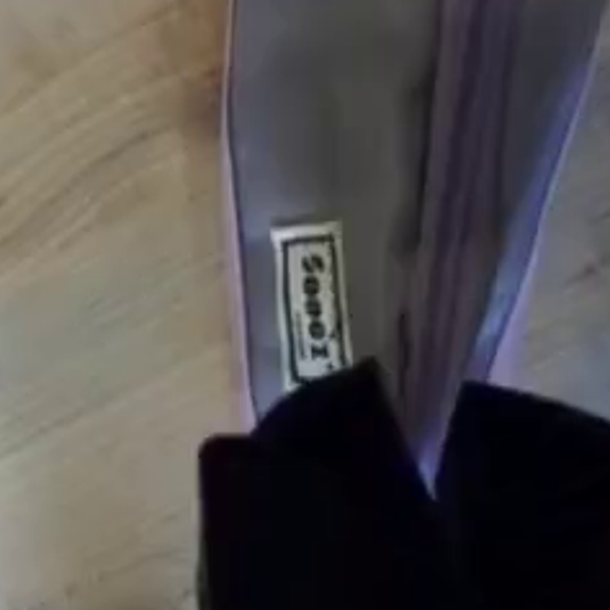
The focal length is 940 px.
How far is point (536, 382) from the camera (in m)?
0.264
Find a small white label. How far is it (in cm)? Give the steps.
Position in the image: (315, 307)
Opposite edges: (278, 308), (345, 302)
Size in the image = √((345 - 278)² + (308 - 302)²) = 67 px
Actual size ≈ 1.4 cm
Distance from the camera = focal length × actual size / size in the image = 940 × 1.4 / 67 = 19.6 cm
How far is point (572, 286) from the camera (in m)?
0.258
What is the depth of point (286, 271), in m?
0.202
